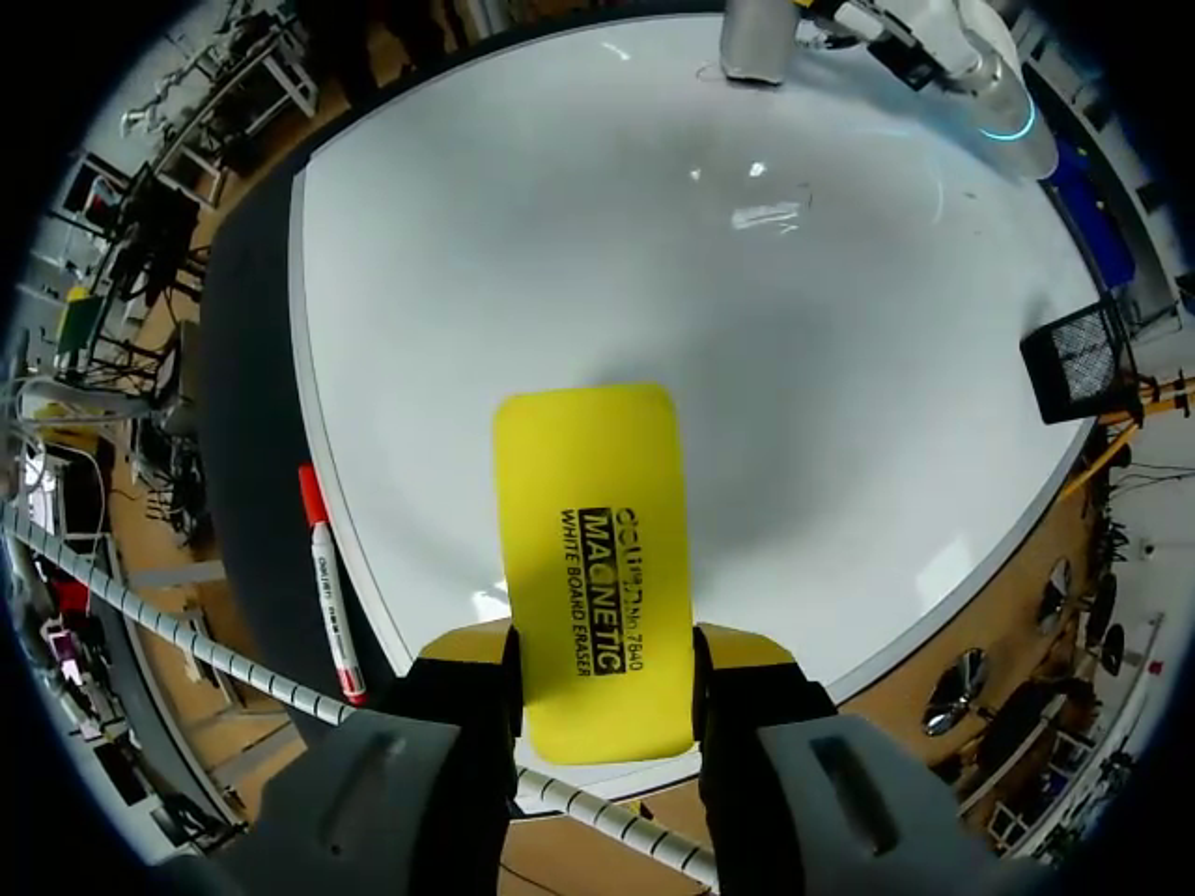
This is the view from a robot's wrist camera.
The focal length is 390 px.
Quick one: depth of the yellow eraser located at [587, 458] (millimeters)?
99 millimeters
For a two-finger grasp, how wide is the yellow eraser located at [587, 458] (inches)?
1.8 inches
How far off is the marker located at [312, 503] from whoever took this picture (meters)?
0.187 meters
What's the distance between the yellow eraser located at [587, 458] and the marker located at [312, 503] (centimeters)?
19.5 centimeters
